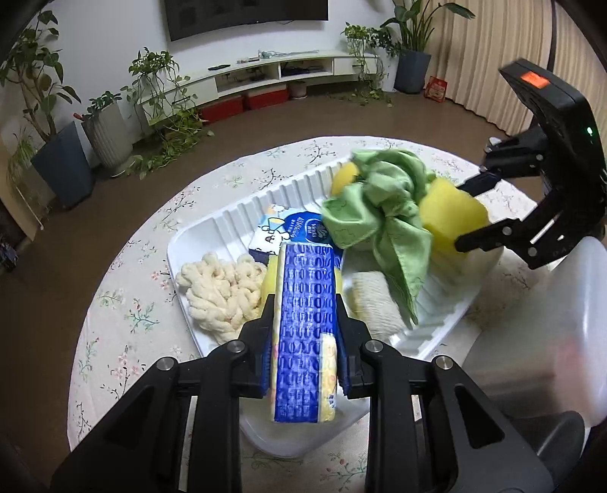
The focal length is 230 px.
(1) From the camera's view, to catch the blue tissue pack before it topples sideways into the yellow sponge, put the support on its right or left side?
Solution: right
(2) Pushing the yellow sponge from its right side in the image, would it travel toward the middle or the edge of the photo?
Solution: the middle
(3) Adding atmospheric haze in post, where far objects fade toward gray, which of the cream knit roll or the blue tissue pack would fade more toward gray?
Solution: the cream knit roll
